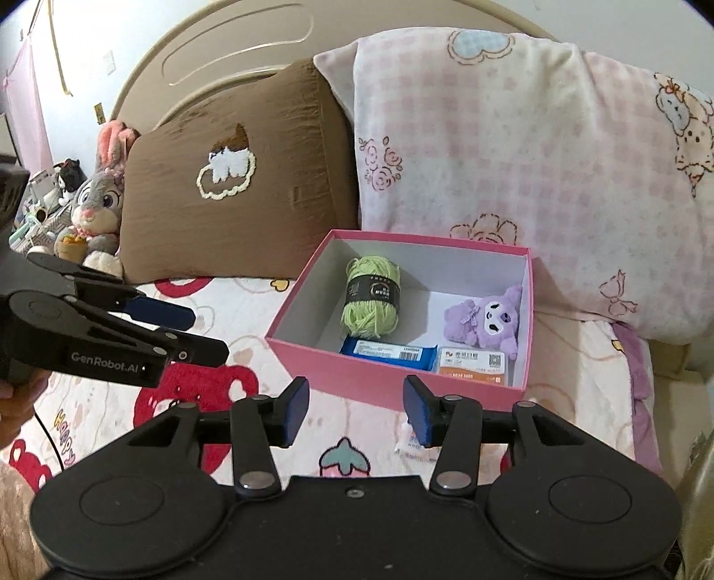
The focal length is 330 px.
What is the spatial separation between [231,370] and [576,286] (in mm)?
523

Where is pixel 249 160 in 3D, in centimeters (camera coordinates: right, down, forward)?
(-16.5, -23.4, 46.8)

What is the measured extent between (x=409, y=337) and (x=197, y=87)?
65.4cm

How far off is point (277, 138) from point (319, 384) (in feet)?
1.167

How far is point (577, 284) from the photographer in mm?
380

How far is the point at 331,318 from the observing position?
1.689 feet

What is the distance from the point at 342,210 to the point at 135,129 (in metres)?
0.701

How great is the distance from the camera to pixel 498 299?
424 mm

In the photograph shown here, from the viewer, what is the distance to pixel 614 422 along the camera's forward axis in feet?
0.966

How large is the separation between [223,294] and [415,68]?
0.507 metres

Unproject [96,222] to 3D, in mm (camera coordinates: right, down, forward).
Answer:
(-675, -227, 656)

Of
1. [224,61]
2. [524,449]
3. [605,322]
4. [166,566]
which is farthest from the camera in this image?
[224,61]

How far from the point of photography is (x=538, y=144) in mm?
310

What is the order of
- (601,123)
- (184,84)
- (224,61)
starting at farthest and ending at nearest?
(184,84) > (224,61) > (601,123)

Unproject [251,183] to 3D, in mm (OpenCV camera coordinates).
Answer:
(-164, -201, 484)

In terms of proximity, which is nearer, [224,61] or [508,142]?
[508,142]

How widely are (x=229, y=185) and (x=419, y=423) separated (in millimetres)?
521

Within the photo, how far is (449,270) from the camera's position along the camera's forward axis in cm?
46.1

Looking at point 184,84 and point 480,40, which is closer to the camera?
point 480,40

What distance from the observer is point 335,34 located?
15.04 inches

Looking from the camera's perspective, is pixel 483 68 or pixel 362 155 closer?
pixel 483 68

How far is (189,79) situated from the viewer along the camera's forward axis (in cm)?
51.8

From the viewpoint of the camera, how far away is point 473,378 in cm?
36.7
